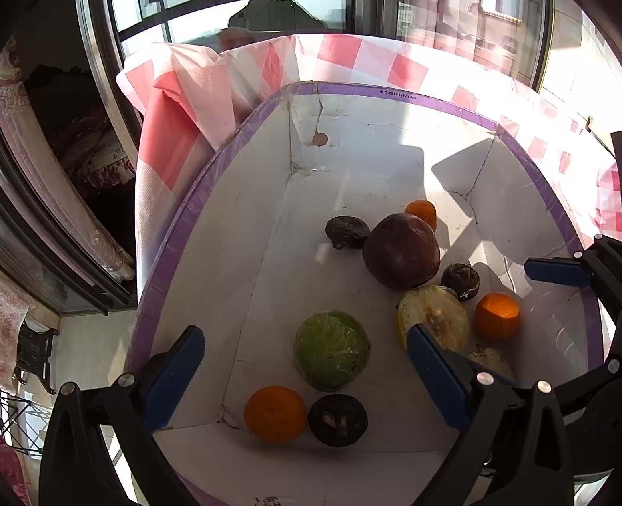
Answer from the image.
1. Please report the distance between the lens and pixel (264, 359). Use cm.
18.1
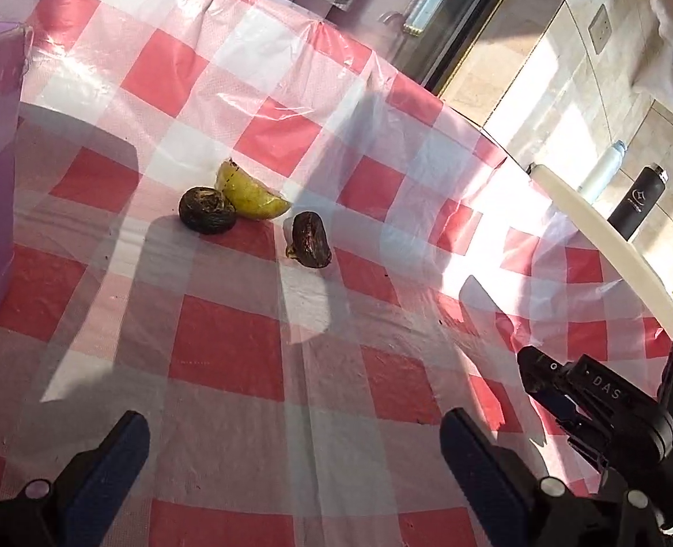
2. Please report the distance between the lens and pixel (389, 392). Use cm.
20.7
